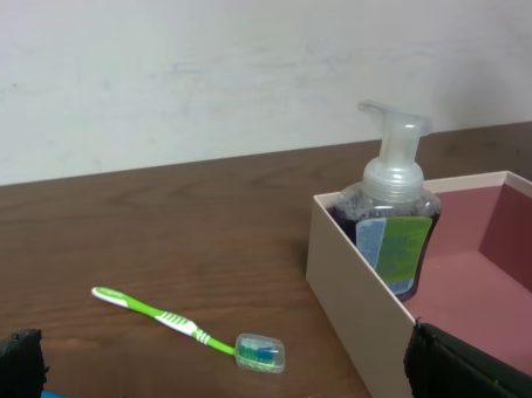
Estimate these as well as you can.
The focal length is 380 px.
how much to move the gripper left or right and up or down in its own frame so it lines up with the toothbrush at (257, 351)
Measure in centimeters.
3.0cm to the right, then 14.2cm down.
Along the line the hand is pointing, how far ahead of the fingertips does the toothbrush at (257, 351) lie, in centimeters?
13.4cm.
